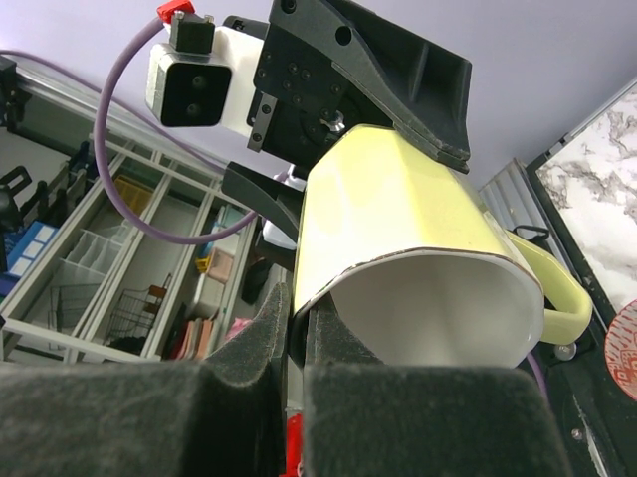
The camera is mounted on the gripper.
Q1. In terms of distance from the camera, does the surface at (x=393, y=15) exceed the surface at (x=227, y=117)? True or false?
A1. True

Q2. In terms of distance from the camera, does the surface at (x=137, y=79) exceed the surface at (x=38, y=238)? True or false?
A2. False

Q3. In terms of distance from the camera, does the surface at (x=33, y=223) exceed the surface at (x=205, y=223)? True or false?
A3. False

